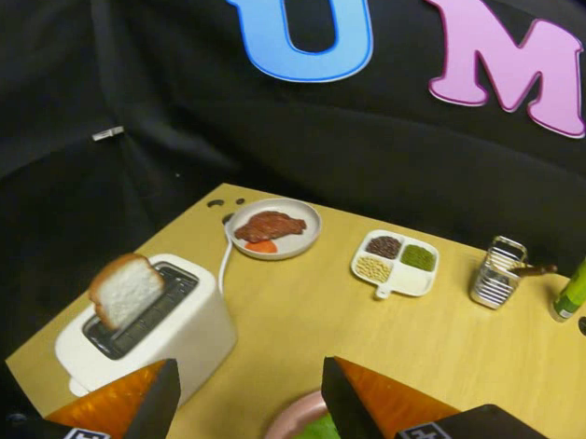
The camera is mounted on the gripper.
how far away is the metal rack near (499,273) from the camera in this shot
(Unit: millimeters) That's 441 millimeters.
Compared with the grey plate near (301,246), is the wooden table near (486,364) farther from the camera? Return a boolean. false
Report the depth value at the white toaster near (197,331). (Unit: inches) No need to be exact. It's 12 inches away.
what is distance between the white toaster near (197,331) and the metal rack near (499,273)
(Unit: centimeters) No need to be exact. It comes to 49 centimeters.
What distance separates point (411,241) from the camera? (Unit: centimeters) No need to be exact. The camera is 60 centimeters from point (411,241).
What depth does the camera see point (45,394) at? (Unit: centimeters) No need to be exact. Roughly 30 centimeters from the viewpoint.
